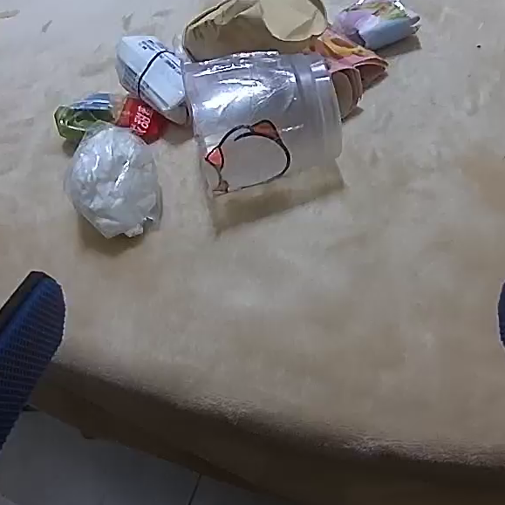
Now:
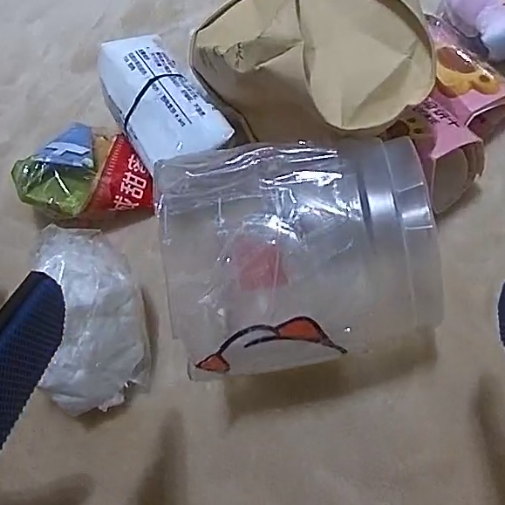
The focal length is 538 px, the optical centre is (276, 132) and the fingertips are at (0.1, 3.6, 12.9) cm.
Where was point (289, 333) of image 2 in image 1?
[258, 131]
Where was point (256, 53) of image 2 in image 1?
[233, 11]
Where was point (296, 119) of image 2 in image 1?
[257, 35]
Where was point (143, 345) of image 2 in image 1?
[156, 196]
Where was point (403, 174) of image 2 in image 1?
[316, 65]
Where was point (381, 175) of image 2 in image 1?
[304, 66]
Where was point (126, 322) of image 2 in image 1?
[147, 176]
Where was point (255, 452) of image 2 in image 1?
[236, 250]
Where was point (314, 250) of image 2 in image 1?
[269, 92]
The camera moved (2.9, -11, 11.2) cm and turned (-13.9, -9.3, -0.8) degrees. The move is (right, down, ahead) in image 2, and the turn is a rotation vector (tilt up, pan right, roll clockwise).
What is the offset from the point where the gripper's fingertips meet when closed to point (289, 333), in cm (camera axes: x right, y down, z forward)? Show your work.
In image 1: (258, 131)
Lens distortion: small
Without the rotation = (258, 131) rotated by (13.9, 9.3, 0.8) degrees = (348, -3)
Disparity in y = -3 - 333 = -336 px
Pixels from centre = -3 - 132 = -135 px
Depth = (focal length × move down - pixels from centre × move ahead) / disparity = (538 × (-11) - (-135) × 11.2) / (-336) = (-5918 - (-1512)) / (-336) = -4406 / (-336) = 13.1 cm
Right of the camera ≈ 0.3 cm
Down from the camera ≈ 5.2 cm
Offset = (right, down, depth) - fingertips = (0.3, 5.2, 13.1) - (0.1, 3.6, 12.9) = (0.2, 1.6, 0.2) cm
Between the fingers? maybe
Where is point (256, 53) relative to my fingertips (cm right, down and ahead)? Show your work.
In image 1: (233, 11)
Lens distortion: small
Without the rotation = (233, 11) rotated by (13.9, 9.3, 0.8) degrees = (324, -138)
Disparity in y = -138 - 53 = -191 px
Pixels from centre = -138 - 132 = -270 px
Depth = (focal length × move down - pixels from centre × move ahead) / disparity = (538 × (-11) - (-270) × 11.2) / (-191) = (-5918 - (-3024)) / (-191) = -2894 / (-191) = 15.2 cm
Right of the camera = (x - centre x) × depth / focal length = (256 - 276) × 15.2 / 538 = -0.6 cm
Down from the camera = (y - centre y) × depth / focal length = (53 - 132) × 15.2 / 538 = -2.2 cm
Offset = (right, down, depth) - fingertips = (-0.6, -2.2, 15.2) - (0.1, 3.6, 12.9) = (-0.7, -5.8, 2.3) cm
Between the fingers? no
